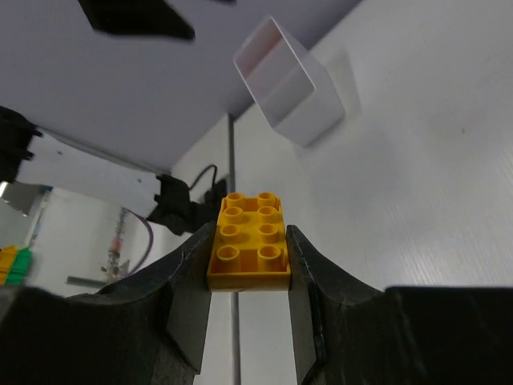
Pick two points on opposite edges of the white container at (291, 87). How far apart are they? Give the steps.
True span ≈ 20.2 cm
Opposite edges: (244, 43), (328, 128)
Span in the image = sqrt((328 - 244)^2 + (128 - 43)^2) = 120 px
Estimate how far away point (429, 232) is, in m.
0.327
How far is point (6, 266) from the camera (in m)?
1.866
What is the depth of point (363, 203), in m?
0.401
